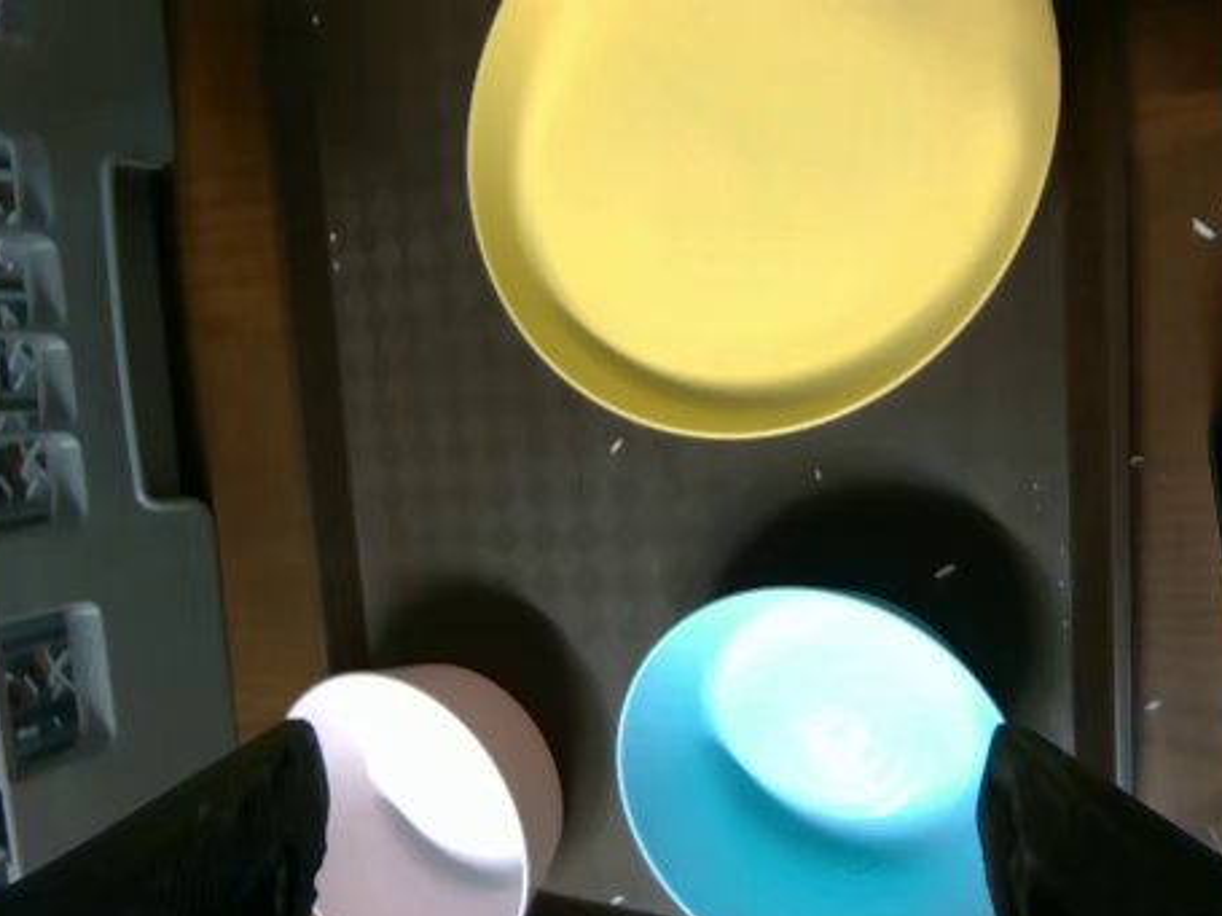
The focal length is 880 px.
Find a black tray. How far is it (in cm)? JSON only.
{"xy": [551, 538], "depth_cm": 32.7}
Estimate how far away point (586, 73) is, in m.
0.294
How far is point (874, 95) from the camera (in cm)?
25.9
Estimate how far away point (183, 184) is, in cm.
38.4
